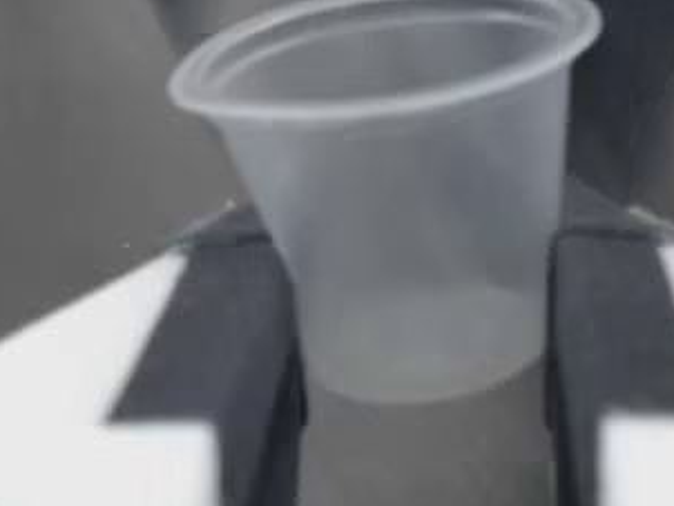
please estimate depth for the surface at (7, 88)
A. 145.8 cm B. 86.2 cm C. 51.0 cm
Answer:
C.
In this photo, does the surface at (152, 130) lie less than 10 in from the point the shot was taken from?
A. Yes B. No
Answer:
B.
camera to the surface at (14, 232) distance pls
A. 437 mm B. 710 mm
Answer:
A.
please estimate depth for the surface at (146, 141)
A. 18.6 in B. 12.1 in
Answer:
A.
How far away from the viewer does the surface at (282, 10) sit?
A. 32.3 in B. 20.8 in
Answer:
B.
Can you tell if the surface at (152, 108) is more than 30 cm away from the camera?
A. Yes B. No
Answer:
A.
